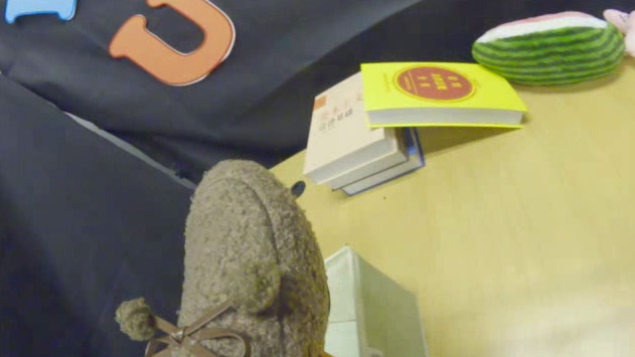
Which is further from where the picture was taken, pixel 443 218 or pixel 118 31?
pixel 118 31

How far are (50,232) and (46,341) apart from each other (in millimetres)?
377

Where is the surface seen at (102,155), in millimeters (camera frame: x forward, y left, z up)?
(899, 681, 114)

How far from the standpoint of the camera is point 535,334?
28.1cm

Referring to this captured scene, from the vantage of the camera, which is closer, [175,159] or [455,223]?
[455,223]

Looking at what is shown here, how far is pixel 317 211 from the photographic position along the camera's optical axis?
696 millimetres

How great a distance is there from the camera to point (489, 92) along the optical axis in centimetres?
49.7

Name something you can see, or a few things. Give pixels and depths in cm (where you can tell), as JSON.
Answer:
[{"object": "fuzzy brown shoe", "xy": [246, 289]}, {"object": "desk", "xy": [552, 259], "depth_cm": 32.6}, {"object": "white box", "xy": [387, 335], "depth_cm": 28.4}]

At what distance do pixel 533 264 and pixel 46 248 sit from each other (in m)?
1.133

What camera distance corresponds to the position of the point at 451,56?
714 millimetres

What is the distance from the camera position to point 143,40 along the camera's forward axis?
0.731m

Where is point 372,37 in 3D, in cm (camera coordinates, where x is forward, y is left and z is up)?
(70.6, -13.0, 38.4)

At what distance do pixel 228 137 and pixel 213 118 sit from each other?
85 mm

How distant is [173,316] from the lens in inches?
34.63

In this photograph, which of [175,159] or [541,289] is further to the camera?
[175,159]

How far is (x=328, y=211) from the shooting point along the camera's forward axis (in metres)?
0.672

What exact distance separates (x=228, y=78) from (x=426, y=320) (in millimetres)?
776

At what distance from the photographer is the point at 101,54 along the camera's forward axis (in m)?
0.751
